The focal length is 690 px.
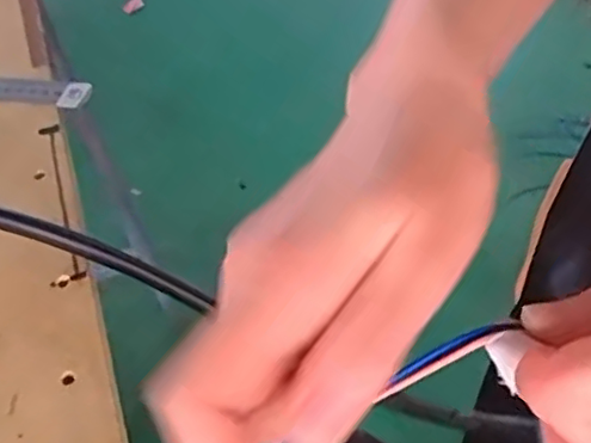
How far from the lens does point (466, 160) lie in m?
0.204

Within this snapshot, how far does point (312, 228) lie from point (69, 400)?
0.244 meters

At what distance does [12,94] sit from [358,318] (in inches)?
17.63

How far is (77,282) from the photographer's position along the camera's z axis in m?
0.425

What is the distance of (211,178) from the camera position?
226.2 cm

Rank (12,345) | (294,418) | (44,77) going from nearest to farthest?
(294,418) < (12,345) < (44,77)

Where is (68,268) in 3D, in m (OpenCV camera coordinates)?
(-0.138, 0.030, 0.429)

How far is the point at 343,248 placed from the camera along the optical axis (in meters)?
0.183

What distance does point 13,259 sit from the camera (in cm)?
44.7

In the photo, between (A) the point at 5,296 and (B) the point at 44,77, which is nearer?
(A) the point at 5,296

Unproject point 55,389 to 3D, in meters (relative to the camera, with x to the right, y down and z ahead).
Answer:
(-0.131, 0.093, 0.381)

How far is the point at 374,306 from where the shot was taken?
17.8 cm

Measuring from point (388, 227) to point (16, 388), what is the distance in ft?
0.917

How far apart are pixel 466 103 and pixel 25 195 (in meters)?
0.354

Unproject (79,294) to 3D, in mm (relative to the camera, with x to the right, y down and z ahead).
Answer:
(-129, 45, 421)

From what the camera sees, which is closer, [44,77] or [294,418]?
[294,418]

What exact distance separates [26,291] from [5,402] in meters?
0.073

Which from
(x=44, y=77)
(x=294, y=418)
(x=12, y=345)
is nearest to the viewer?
(x=294, y=418)

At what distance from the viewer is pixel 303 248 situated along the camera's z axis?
0.185 meters

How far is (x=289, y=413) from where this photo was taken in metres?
0.172

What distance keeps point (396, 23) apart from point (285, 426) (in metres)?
0.167

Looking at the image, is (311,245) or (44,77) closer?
(311,245)

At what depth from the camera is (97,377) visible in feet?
1.257
